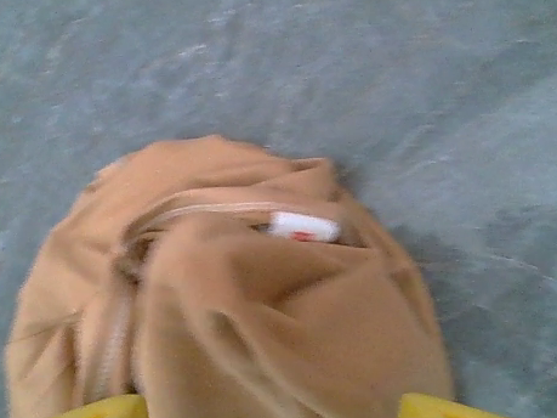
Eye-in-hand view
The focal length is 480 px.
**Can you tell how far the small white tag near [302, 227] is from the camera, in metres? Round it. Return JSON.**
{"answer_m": 0.18}

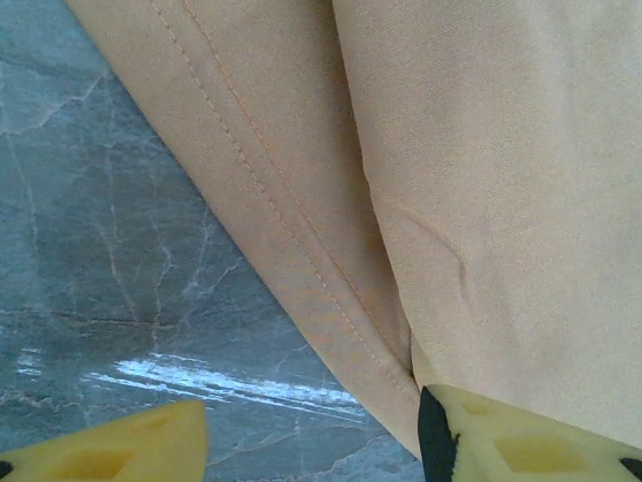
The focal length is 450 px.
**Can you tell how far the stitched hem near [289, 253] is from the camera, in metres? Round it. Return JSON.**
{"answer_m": 0.12}

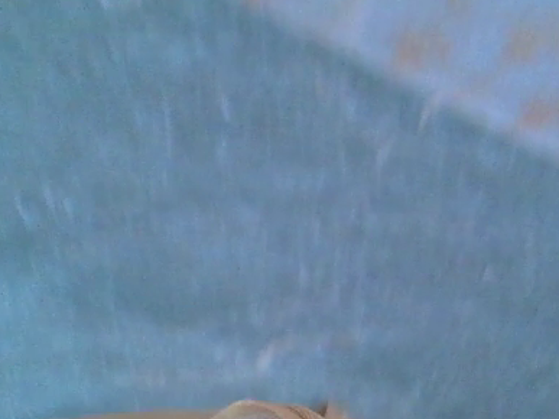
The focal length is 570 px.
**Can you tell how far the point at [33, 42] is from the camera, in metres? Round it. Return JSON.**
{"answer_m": 0.41}

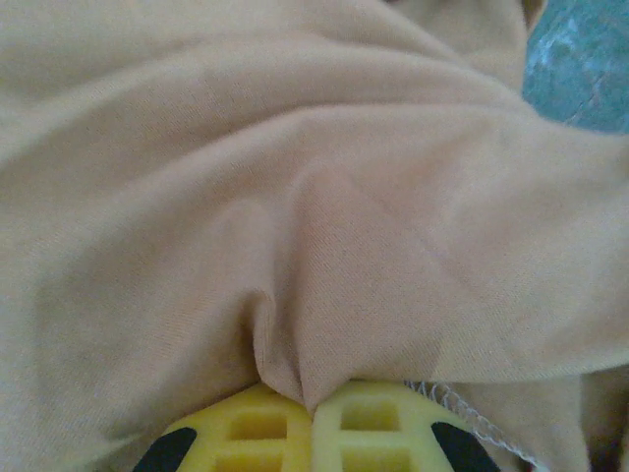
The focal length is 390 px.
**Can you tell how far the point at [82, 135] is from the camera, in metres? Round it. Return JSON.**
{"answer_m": 0.08}

